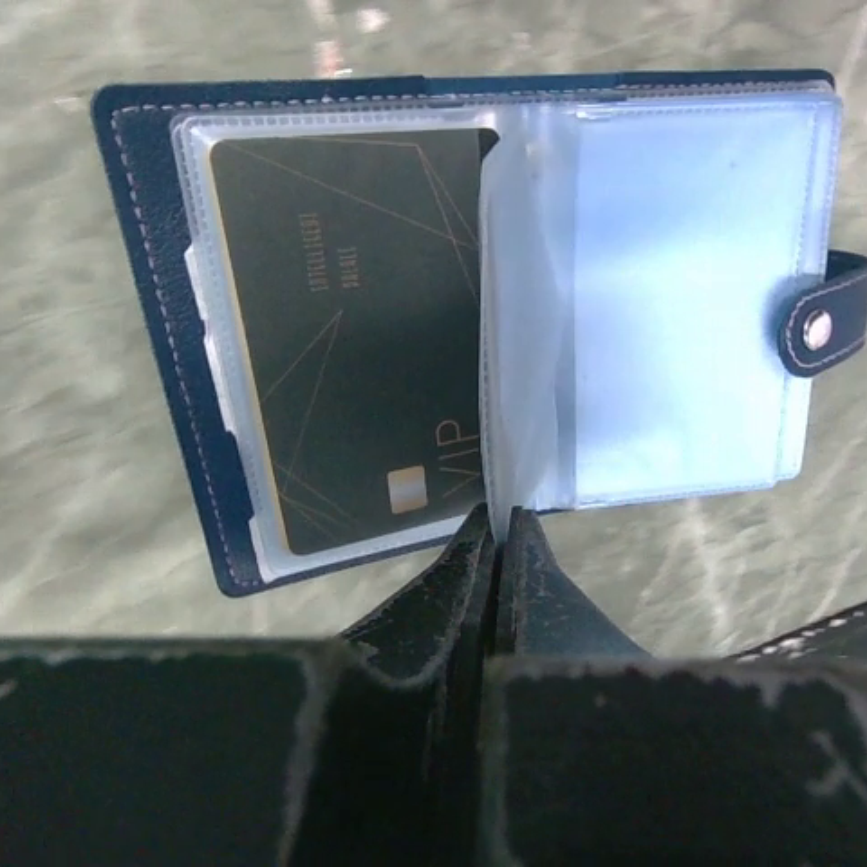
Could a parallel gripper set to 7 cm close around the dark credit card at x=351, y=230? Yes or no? yes
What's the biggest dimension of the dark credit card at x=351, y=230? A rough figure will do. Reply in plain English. About 8 cm, I think.
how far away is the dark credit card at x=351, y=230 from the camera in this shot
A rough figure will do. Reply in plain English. It's about 14 cm away.
